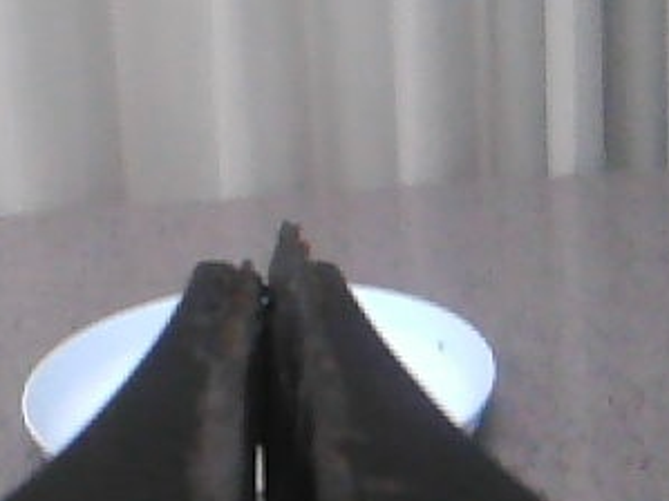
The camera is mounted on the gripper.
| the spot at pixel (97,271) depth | 64.6 cm |
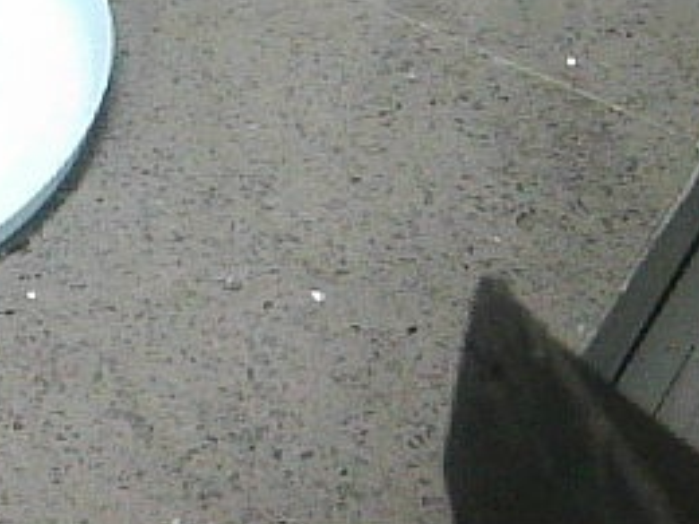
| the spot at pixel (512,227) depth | 38.5 cm |
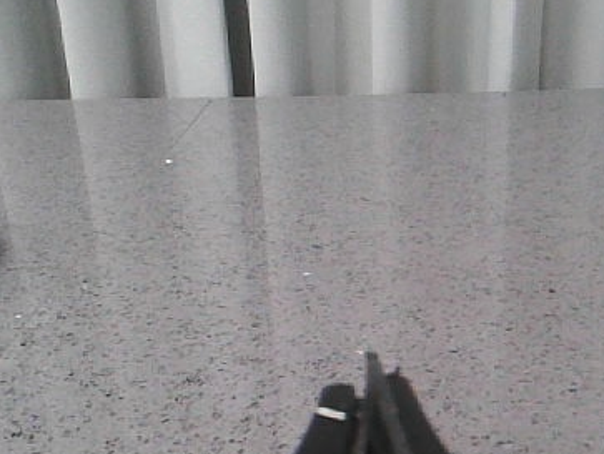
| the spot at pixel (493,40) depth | 73.1 cm |
